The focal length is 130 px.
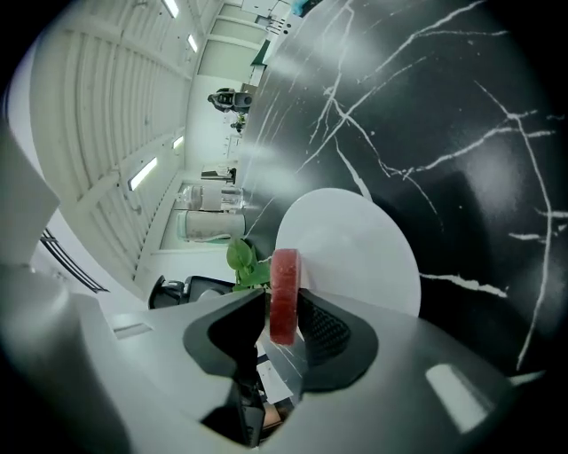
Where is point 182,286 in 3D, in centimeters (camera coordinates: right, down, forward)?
(-58.2, 36.2, 64.3)

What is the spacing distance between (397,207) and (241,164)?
19.67 inches

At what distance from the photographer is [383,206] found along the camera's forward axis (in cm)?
7.2

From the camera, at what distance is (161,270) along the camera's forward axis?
2.410m

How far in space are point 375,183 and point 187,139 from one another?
7152mm

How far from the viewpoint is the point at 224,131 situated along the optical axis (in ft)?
16.042

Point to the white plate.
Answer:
(355, 238)

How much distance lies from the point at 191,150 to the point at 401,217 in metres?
7.207

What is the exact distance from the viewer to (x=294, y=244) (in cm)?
15.1

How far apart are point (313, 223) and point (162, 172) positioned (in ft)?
17.752

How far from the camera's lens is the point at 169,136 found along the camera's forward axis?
3154 millimetres

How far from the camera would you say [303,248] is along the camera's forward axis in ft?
0.453

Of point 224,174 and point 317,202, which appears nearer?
point 317,202

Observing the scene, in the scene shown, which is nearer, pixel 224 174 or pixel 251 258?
pixel 251 258

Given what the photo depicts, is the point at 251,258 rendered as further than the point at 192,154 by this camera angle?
No

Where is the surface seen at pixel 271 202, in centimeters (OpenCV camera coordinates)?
(-1.8, -3.9, 22.8)

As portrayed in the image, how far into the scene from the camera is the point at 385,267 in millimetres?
70

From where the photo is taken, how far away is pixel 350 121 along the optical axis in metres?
0.087
